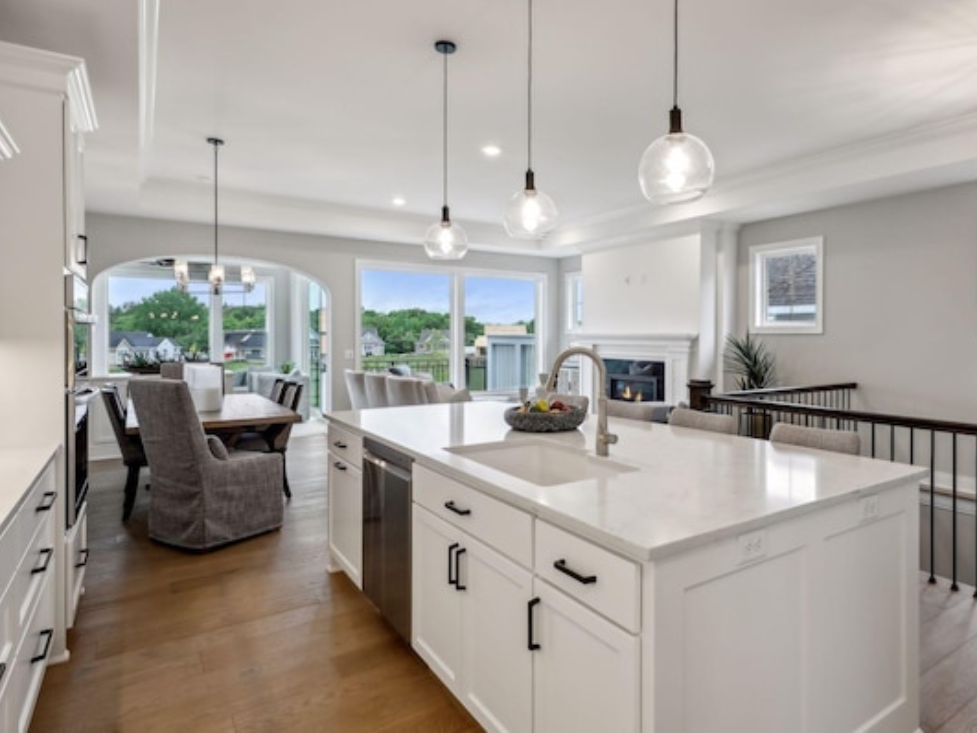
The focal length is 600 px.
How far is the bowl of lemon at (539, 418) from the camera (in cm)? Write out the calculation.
Endpoints: (503, 414), (586, 414)
Real size ≈ 37.3 cm
Apparent size = 586 - 503 = 83 px
Depth = focal length * real size / apparent size = 600 * 37.3 / 83 = 269.6 cm
